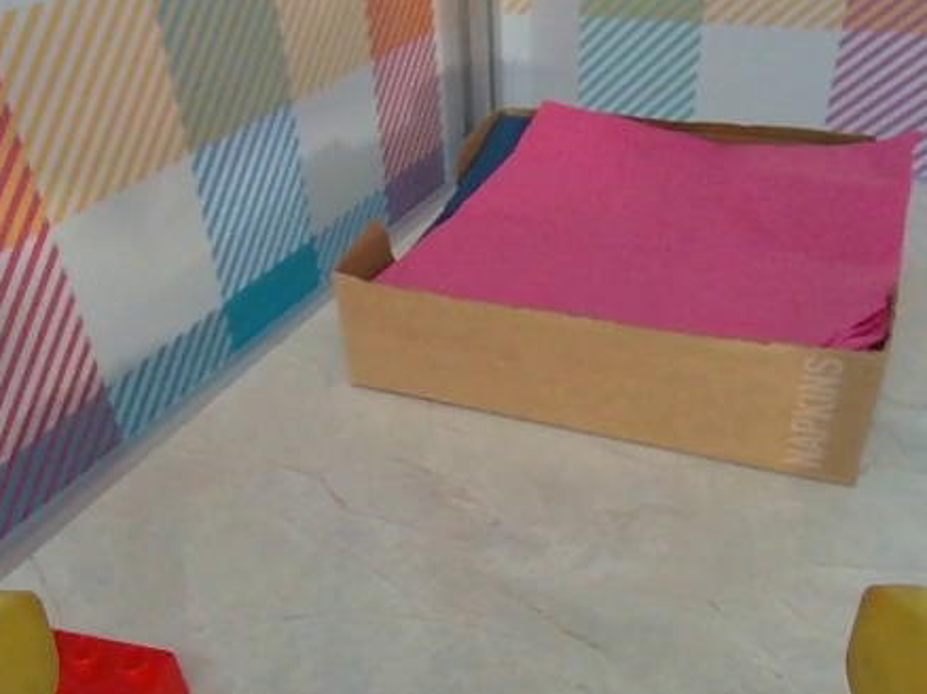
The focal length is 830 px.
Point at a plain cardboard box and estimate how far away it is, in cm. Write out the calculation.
Position in the image: (760, 405)
Edge pixels: (337, 296), (869, 425)
Apparent size = √((869 − 337)² + (425 − 296)²) = 547 px
Actual size ≈ 20.2 cm
Distance from the camera = focal length × actual size / apparent size = 830 × 20.2 / 547 = 30.7 cm
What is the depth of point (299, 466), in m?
0.327
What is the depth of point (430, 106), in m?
0.629
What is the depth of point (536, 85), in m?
0.640
